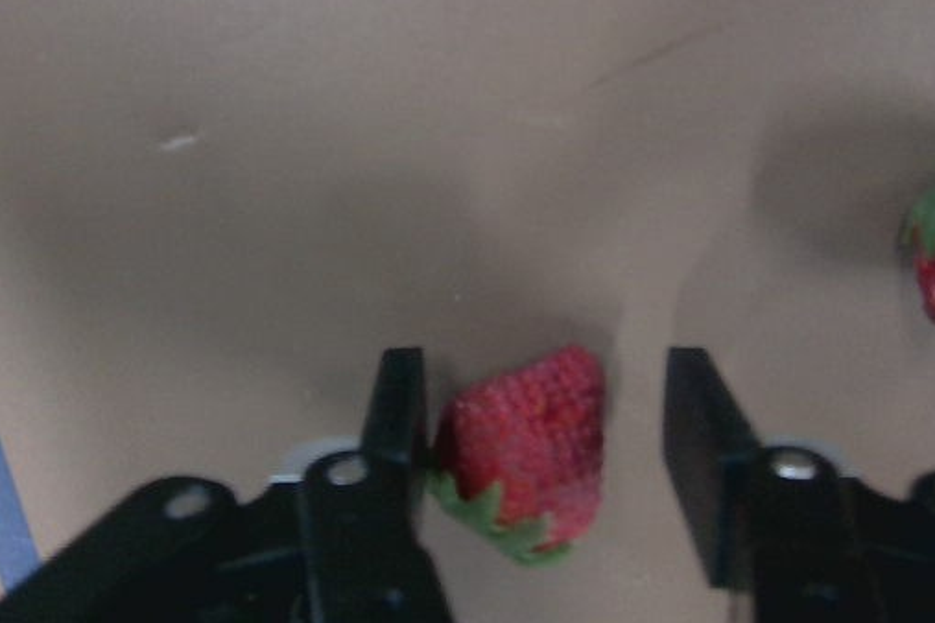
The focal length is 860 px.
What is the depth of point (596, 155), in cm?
14.4
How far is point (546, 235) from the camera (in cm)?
15.0
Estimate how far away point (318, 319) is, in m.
0.155
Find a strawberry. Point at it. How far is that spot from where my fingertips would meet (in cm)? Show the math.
Where the fingertips would meet: pixel (547, 404), depth ≈ 15.9 cm
Strawberry: pixel (517, 448), depth ≈ 13.8 cm
Ahead = object depth - fingertip depth = 13.8 - 15.9 = -2.1 cm
Right of the fingertips ≈ -0.6 cm
Down from the fingertips ≈ 0.2 cm
Total distance = √(ahead² + right² + down²) = √((-2.1)² + (-0.6)² + 0.2²) = 2.2 cm
